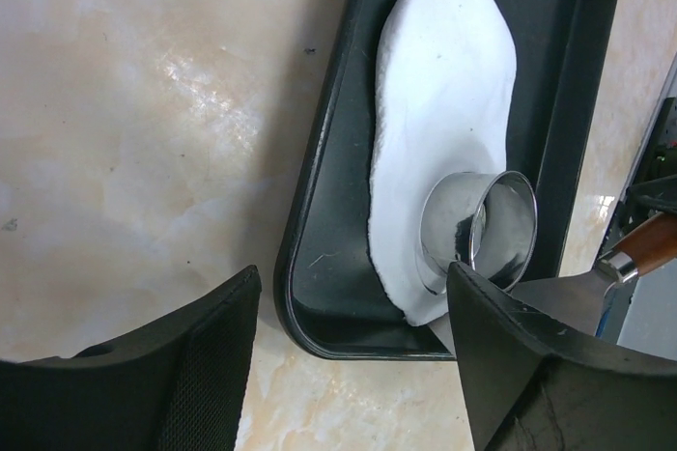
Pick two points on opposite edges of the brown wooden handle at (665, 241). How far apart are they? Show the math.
True span: about 2.6 cm
Opposite edges: (650, 218), (676, 257)
Apparent span = sqrt((676 - 650)^2 + (257 - 218)^2) = 47 px
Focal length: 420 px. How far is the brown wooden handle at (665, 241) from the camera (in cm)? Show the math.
Distance = focal length * true span / apparent span = 420 * 2.6 / 47 = 23.2 cm
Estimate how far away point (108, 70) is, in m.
0.14
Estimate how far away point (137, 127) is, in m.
0.15
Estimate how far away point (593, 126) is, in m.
0.39
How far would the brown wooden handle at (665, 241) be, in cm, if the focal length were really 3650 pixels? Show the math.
Distance = focal length * true span / apparent span = 3650 * 2.6 / 47 = 201.9 cm
